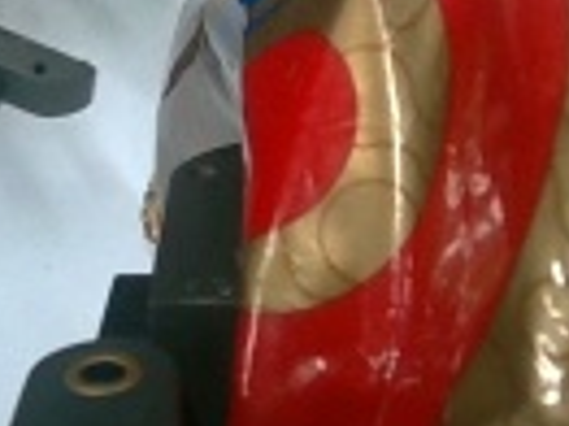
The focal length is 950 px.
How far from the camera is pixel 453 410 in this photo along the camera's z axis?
6.7 centimetres

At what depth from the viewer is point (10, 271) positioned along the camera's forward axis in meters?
0.248

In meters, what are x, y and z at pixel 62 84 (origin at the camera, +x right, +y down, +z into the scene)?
(-0.048, -0.028, 0.204)

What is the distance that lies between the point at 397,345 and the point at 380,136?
1.5 centimetres

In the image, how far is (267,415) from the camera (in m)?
0.071

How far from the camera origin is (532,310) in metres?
0.064

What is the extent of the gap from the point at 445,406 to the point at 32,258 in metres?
0.196

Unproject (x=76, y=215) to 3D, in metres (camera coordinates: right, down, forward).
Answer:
(-0.055, 0.000, 0.248)

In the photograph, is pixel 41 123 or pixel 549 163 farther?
pixel 41 123

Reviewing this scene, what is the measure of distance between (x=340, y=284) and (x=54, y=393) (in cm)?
2.5

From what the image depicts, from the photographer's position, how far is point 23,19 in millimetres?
286

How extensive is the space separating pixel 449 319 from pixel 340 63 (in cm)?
2.1

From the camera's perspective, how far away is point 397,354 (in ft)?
0.224

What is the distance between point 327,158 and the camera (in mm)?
71

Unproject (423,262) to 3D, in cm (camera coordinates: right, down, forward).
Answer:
(1.0, 0.4, 6.8)

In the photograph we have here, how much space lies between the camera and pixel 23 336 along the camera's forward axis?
23.8 cm

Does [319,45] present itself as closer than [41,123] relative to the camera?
Yes

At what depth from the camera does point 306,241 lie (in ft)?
0.231

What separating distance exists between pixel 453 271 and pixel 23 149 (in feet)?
0.707

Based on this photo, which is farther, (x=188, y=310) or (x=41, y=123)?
(x=41, y=123)

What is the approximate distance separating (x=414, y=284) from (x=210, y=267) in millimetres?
26
